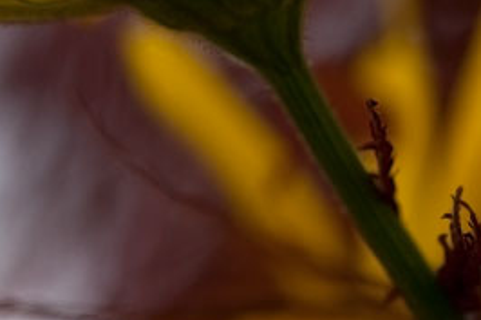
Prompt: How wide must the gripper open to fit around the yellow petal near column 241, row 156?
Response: 0.5 centimeters

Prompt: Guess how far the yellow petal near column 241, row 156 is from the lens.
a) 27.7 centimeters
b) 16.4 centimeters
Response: b)

